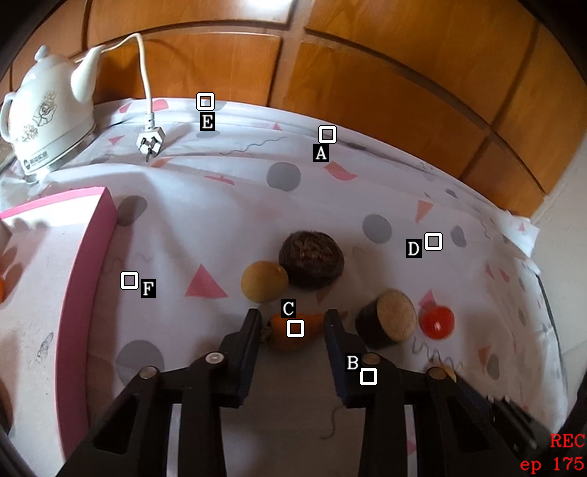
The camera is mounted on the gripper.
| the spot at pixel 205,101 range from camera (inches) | 9.2 |
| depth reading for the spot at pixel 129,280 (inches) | 4.5 |
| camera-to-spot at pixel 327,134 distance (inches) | 11.4 |
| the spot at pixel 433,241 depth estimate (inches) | 8.5 |
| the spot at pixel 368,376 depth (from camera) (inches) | 2.7 |
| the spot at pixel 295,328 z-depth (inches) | 4.3 |
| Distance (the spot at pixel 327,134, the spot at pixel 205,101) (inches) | 7.0 |
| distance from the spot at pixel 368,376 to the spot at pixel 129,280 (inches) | 5.5 |
